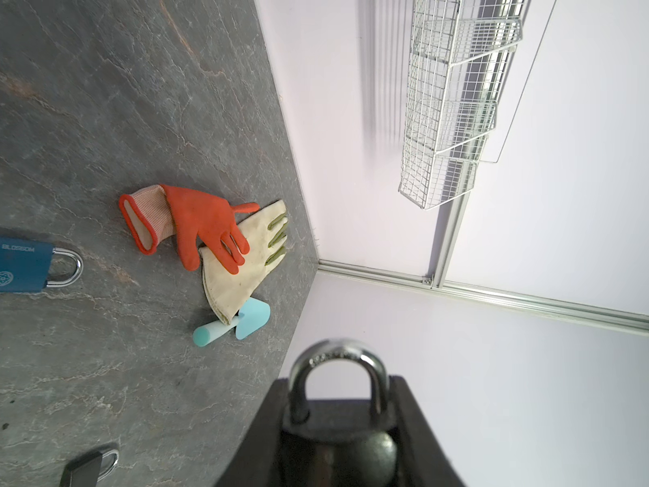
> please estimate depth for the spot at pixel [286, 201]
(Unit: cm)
Maybe 63.5 cm.
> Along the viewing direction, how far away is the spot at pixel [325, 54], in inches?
19.5 in, roughly.
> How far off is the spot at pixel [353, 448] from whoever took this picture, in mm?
About 69 mm from the camera.
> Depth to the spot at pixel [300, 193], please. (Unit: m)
Roughly 0.702 m from the viewpoint.
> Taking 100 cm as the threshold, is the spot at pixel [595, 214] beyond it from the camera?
no
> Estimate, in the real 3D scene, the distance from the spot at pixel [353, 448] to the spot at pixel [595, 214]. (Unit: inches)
It's about 29.1 in.
